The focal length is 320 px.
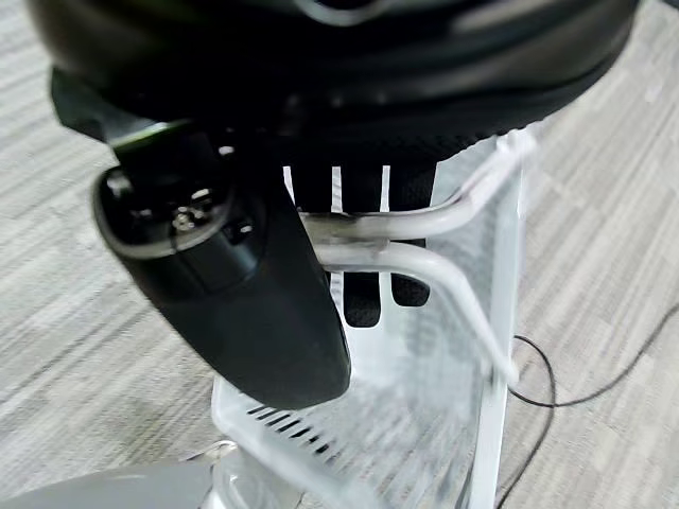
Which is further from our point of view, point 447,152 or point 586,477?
point 586,477

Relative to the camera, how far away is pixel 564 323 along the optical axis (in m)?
0.712

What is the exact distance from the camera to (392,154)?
0.073 metres

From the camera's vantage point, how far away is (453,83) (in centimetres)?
4.8

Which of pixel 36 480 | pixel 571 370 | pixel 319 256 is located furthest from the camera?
pixel 571 370

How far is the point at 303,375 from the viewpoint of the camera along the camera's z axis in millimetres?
78

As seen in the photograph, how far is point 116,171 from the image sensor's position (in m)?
0.059

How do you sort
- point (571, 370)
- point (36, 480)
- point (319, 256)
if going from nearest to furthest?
point (319, 256) → point (36, 480) → point (571, 370)

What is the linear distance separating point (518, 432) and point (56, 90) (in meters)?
0.767

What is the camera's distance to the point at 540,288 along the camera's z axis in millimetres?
744

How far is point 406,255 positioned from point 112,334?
693 millimetres

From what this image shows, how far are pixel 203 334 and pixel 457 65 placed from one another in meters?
0.063

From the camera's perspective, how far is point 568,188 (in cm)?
89.2

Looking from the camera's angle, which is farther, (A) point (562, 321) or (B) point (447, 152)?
(A) point (562, 321)

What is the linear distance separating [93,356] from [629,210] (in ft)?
4.350

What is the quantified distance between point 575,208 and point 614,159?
27.1cm

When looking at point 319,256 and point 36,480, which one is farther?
point 36,480

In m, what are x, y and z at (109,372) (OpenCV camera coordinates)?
(-0.416, 0.196, 0.583)

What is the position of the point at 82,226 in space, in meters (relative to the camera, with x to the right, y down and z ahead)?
(-0.569, -0.086, 0.713)

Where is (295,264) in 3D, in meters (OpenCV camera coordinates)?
(-0.009, 0.000, 0.065)

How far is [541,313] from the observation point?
717mm

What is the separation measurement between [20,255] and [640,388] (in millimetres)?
1334

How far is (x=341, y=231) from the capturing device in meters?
0.100
